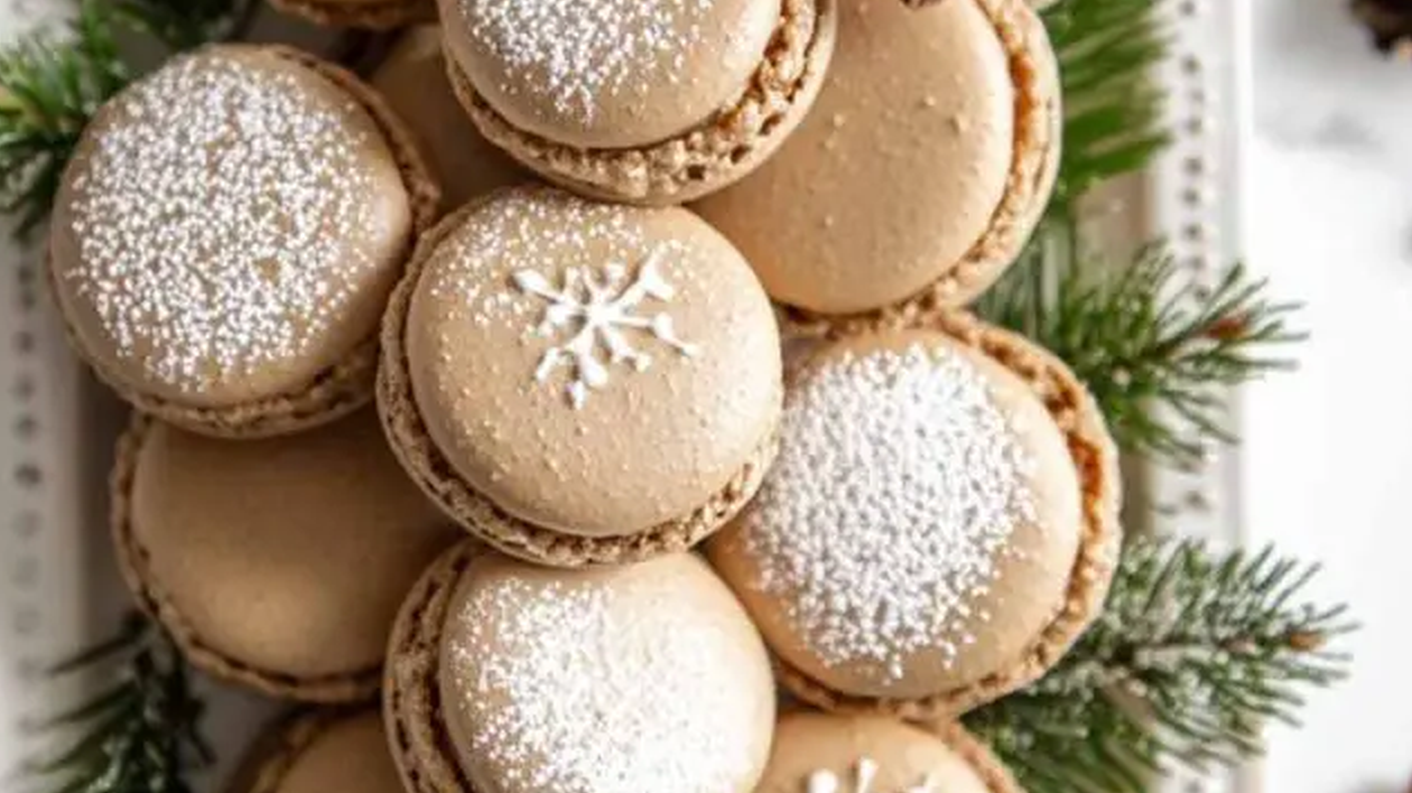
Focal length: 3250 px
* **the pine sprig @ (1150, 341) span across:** 2.3cm
